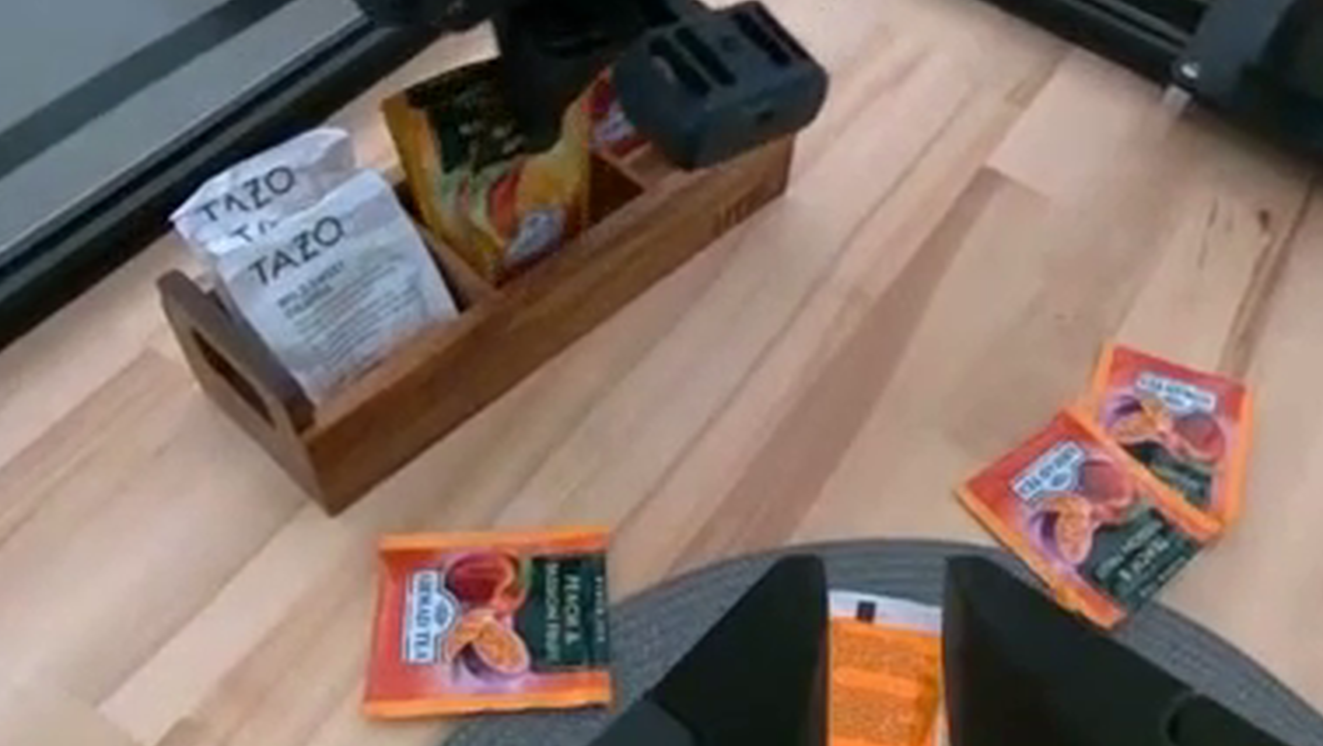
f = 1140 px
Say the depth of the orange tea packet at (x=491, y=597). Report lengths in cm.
37.7

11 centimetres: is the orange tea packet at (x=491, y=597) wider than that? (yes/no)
no

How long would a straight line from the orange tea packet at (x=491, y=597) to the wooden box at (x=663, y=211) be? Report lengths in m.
0.160

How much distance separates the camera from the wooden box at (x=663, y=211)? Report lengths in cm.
43.8

